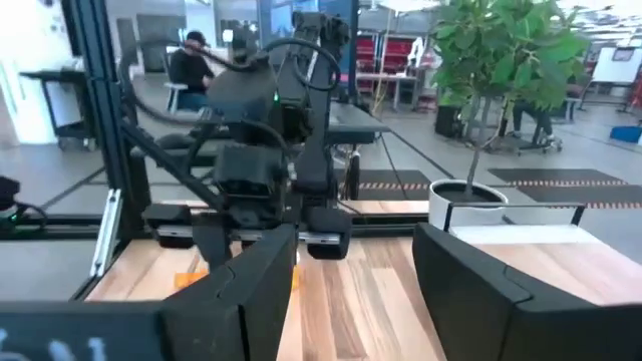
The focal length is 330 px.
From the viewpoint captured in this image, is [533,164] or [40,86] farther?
[533,164]

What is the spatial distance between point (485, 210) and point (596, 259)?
0.153 metres

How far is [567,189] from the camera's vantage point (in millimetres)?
3175

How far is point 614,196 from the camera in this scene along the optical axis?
3041 mm

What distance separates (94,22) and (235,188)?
429 millimetres

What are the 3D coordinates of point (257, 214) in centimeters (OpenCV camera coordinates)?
(-6.2, 2.9, 29.6)

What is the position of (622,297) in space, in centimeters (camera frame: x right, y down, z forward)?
(30.5, 11.8, 33.1)

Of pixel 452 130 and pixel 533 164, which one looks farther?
pixel 452 130

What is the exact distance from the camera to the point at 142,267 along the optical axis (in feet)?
1.844

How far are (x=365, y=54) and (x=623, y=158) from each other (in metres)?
3.745

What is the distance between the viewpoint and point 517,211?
22.06 inches

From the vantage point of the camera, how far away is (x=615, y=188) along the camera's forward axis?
3232 mm

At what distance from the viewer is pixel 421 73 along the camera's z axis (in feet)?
16.915

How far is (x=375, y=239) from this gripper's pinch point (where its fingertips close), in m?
0.599

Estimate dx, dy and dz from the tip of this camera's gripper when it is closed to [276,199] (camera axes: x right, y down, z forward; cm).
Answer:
(-5.4, -0.3, 18.1)

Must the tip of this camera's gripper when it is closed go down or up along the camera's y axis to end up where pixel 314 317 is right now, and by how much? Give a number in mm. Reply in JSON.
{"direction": "down", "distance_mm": 181}

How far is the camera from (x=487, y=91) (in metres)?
0.501

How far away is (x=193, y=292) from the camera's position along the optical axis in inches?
2.41

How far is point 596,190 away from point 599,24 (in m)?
3.162

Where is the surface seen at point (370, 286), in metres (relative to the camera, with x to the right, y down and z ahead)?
(0.077, 0.176, 0.550)

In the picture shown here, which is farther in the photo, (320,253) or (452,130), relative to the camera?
(452,130)

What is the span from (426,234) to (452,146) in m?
4.636

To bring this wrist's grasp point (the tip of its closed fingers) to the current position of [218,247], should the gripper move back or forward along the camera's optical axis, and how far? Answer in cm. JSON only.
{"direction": "forward", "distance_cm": 17.8}

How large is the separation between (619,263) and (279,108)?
0.439 meters

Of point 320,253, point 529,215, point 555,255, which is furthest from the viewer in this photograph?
point 529,215

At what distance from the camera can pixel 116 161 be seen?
574 millimetres

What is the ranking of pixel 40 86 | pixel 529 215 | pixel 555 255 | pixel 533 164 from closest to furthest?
1. pixel 555 255
2. pixel 529 215
3. pixel 40 86
4. pixel 533 164
